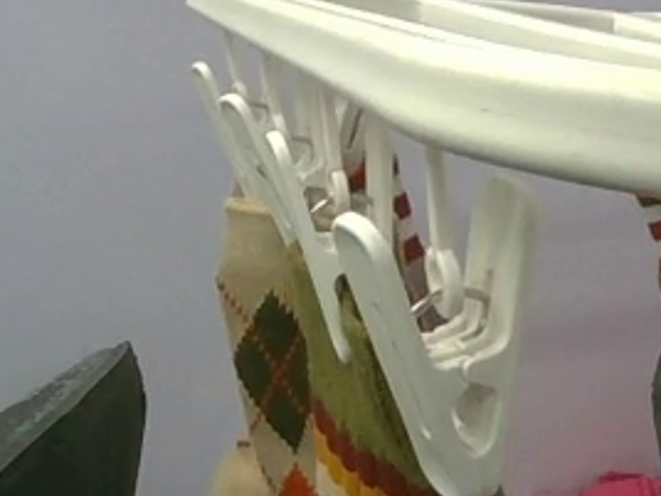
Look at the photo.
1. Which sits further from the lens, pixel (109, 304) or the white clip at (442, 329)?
pixel (109, 304)
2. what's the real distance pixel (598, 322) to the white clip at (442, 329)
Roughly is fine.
70 centimeters
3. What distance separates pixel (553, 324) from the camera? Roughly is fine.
84 centimeters
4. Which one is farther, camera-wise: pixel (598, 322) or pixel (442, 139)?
pixel (598, 322)
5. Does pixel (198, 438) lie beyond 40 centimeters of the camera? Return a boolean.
true
